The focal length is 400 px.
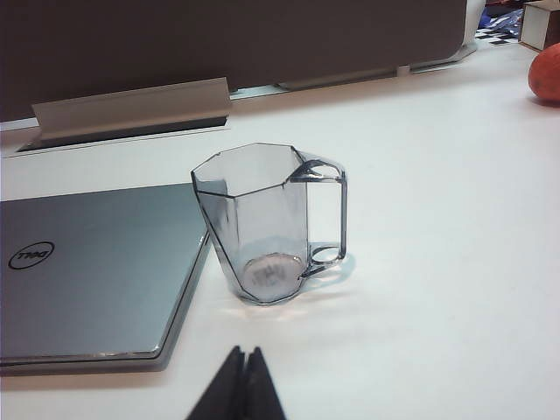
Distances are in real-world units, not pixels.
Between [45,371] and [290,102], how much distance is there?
550 millimetres

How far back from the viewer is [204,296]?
32.0 cm

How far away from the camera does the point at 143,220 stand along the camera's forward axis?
1.289 feet

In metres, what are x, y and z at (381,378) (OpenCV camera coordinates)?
(0.057, 0.102, 0.239)

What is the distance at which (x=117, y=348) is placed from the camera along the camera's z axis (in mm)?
263

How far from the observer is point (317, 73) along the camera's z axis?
725 mm

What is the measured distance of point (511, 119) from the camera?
0.514 metres

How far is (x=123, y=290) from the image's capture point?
12.17 inches

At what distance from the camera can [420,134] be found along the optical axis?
0.517 meters

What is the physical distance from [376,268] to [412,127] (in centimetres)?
28.9

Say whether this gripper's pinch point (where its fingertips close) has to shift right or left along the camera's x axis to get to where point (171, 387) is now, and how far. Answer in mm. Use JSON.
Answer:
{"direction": "left", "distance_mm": 63}

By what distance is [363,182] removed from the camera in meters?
0.434

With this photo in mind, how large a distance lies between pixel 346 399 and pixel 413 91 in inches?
21.76

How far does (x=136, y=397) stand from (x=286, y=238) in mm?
138

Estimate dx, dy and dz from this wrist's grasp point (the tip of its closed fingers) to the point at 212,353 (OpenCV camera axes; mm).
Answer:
(-41, 61, 177)

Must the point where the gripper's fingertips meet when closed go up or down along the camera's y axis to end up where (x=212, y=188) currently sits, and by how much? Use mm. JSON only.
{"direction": "up", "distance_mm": 51}

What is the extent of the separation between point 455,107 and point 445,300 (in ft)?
1.261

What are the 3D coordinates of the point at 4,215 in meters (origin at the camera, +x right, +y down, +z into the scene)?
(-0.313, 0.008, 0.445)

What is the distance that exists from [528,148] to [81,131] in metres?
0.713

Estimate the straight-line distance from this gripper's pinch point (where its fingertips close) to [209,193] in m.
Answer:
0.165

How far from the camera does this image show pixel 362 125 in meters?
0.570

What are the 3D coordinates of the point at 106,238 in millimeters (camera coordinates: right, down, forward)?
(-168, 28, 375)

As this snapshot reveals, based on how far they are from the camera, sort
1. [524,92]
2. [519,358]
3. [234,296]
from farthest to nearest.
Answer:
[524,92] → [234,296] → [519,358]

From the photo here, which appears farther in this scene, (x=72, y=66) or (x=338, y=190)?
(x=72, y=66)

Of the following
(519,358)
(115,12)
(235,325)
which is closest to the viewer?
(519,358)

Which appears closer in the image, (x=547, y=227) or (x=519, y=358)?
(x=519, y=358)

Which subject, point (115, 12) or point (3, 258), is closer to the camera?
point (3, 258)
